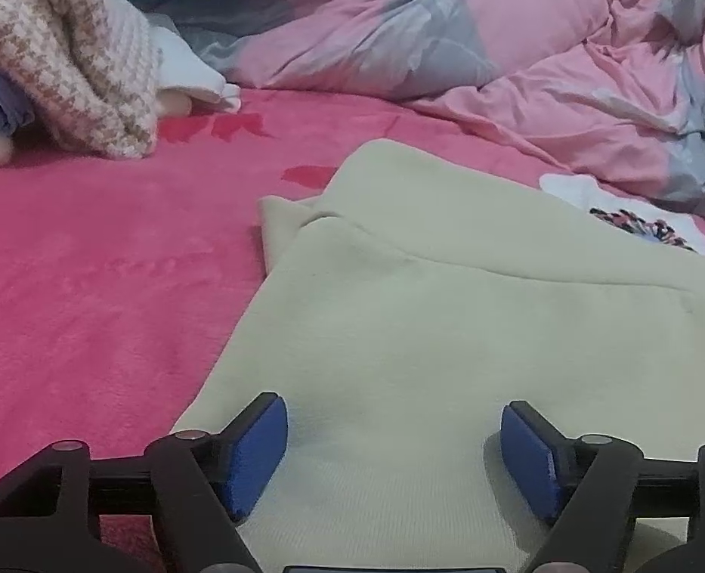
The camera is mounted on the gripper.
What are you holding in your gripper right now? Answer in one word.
Nothing
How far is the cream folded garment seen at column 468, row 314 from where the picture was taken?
about 7 inches
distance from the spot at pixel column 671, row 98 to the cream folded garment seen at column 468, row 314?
about 23 inches
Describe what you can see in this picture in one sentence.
A folded cream garment lies on a bright pink, plush surface in front of my open gripper, with a rumpled pink and grey-blue cover and other fabrics behind it.
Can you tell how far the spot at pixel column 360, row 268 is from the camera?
about 7 inches
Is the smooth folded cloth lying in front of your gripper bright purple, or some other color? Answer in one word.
Cream
